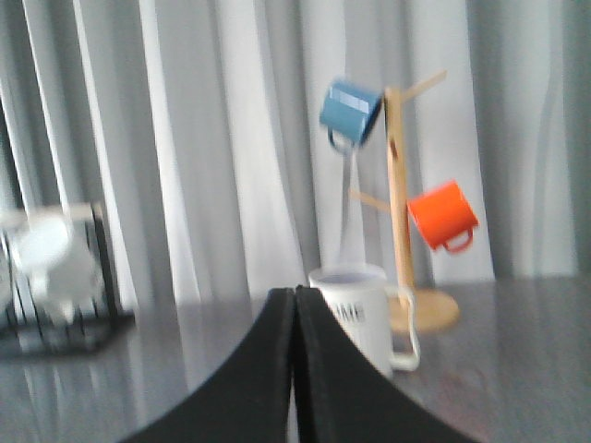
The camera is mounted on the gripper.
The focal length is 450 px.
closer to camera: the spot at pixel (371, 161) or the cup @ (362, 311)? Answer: Should be the cup @ (362, 311).
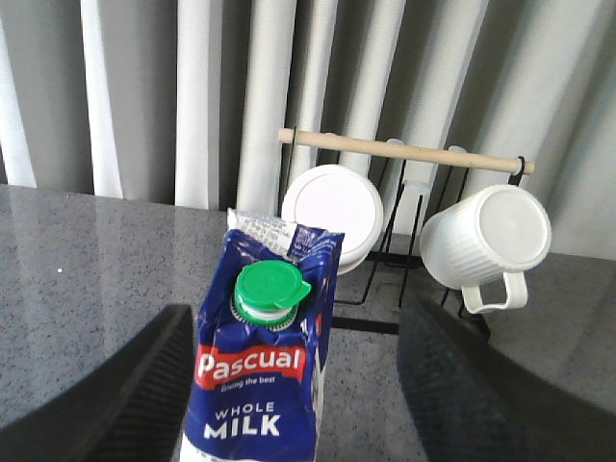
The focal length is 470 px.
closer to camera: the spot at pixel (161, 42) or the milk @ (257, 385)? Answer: Should be the milk @ (257, 385).
